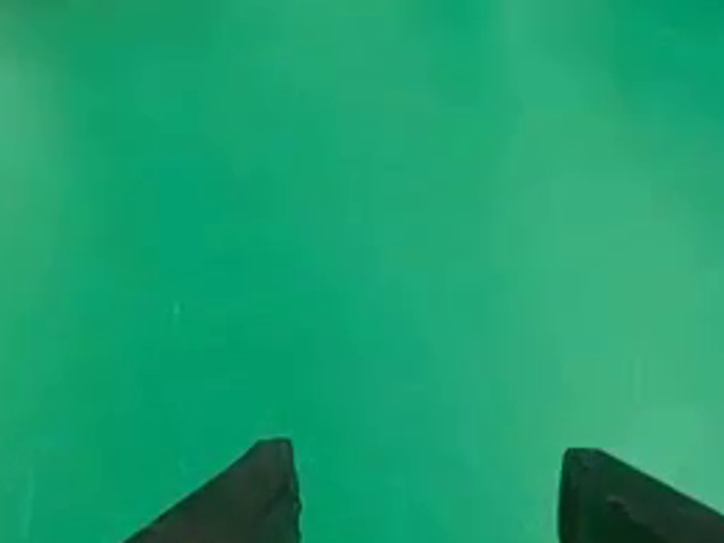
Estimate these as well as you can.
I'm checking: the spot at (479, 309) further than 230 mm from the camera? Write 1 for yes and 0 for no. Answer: 1
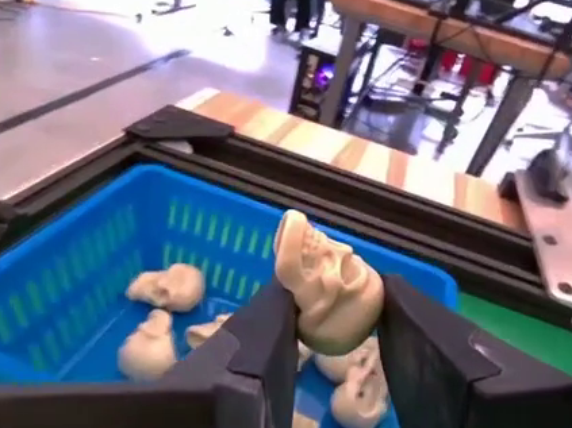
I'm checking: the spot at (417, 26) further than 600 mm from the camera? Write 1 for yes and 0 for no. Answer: 1
